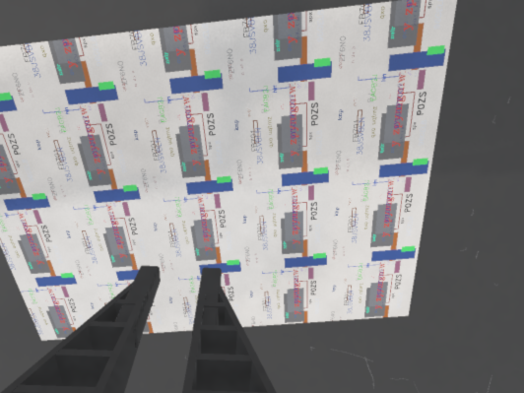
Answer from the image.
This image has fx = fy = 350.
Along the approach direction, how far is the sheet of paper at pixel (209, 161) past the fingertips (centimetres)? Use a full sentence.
For the fingertips to be even with the sheet of paper at pixel (209, 161), the arm must advance 9.5 centimetres.
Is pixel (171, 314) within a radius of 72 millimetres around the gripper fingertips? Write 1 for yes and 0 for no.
0
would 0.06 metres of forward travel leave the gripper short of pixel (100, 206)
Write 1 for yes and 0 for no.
1
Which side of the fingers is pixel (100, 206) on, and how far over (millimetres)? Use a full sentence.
The lateral shift required before the jaws line up with pixel (100, 206) is 68 millimetres to the left.
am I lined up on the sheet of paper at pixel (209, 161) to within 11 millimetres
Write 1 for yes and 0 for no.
0
